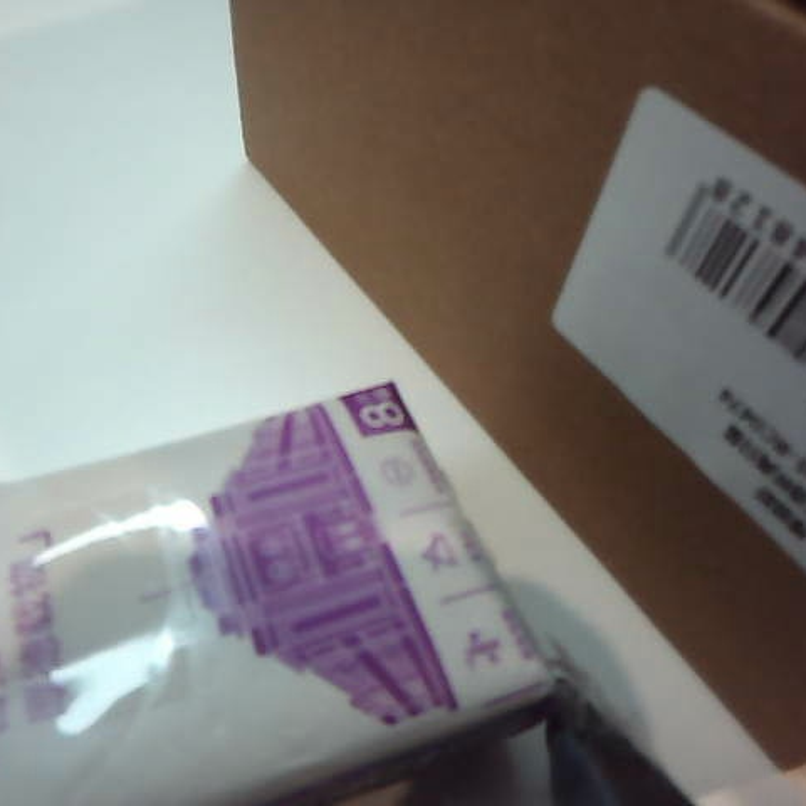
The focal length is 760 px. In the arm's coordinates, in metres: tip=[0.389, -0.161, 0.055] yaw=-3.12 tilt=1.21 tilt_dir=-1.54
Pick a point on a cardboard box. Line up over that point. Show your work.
Cardboard box: pixel (442, 135)
Where the gripper would land: (245, 710)
Error right in the picture: about 0.029 m
Error up in the picture: about 0.081 m
Picture right, in the arm's axes = (cos(yaw), sin(yaw)) = (cos(-3.12), sin(-3.12)) = (-1.000, -0.022)
Picture up, in the arm's axes = (-sin(yaw), cos(yaw)) = (0.022, -1.000)
Move = error right * picture right + error up * picture up = 0.029 * (-1.000, -0.022) + 0.081 * (0.022, -1.000) = (-0.027, -0.082) m
Target = tip + move = (0.389, -0.161) + (-0.027, -0.082) = (0.362, -0.243) m
Distance to move = sqrt((-0.027)^2 + (-0.082)^2) = 0.086 m
Lined up already (within 0.02 m)? 0.086 >= 0.02, so no
